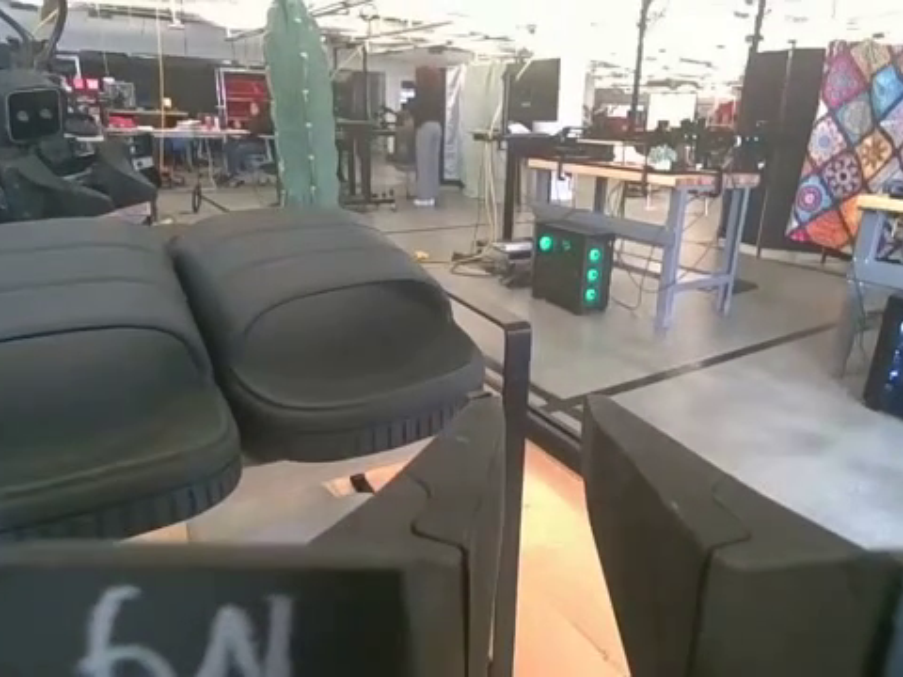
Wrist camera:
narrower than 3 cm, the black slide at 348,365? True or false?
False
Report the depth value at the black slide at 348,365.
Approx. 19.3 cm
